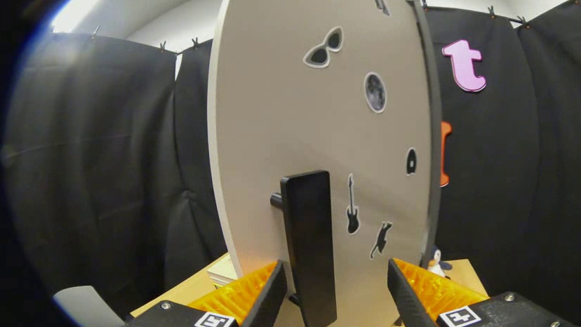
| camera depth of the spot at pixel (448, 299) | 7.3 cm |
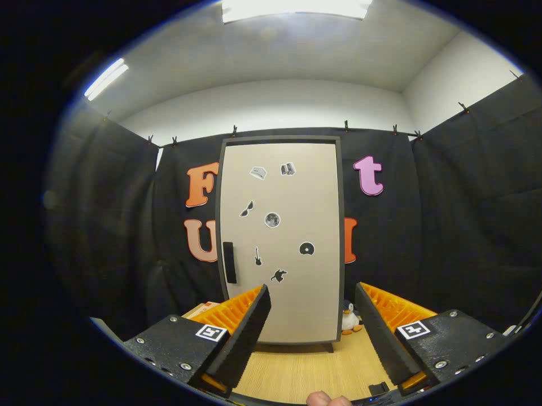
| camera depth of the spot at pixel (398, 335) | 5.2 cm |
